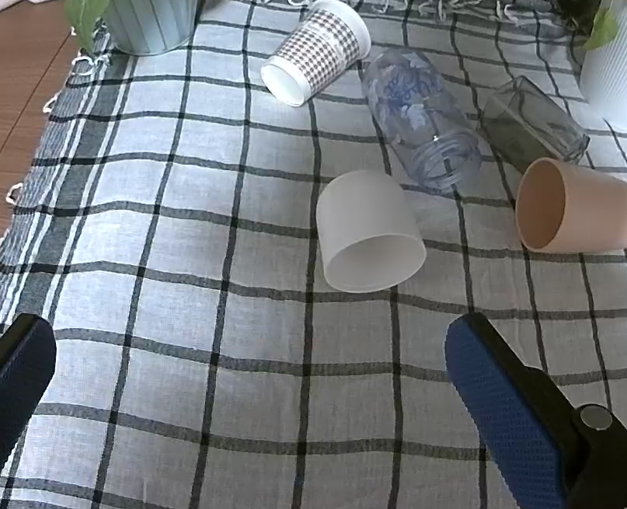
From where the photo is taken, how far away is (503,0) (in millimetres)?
525

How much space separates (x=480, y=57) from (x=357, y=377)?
40.4 centimetres

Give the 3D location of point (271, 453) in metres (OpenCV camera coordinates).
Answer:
(-0.023, 0.124, 0.278)

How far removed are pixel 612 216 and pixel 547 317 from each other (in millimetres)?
96

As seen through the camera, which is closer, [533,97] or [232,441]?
[232,441]

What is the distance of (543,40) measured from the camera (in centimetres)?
53.8

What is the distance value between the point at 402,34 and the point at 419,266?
32.2 centimetres

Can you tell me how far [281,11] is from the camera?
1.690ft

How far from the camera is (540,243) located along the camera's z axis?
0.356 m

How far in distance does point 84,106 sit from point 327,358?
1.063ft

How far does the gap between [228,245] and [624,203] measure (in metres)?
0.324

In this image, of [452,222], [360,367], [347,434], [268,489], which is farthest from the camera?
[452,222]

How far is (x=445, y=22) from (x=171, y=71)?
1.116 feet

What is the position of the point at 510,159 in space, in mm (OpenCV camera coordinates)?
(188, -83, 420)

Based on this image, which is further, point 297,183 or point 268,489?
point 297,183

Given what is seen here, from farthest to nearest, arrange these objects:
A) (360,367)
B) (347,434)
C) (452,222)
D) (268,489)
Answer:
(452,222) → (360,367) → (347,434) → (268,489)

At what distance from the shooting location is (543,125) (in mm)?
387

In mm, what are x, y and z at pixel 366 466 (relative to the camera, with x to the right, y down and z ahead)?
(36, 134, 280)

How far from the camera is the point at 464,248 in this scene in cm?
36.9

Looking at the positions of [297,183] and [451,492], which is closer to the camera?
[451,492]

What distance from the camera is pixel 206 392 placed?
11.54 inches

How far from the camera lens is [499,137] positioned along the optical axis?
0.417m

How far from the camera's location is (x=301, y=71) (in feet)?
1.285
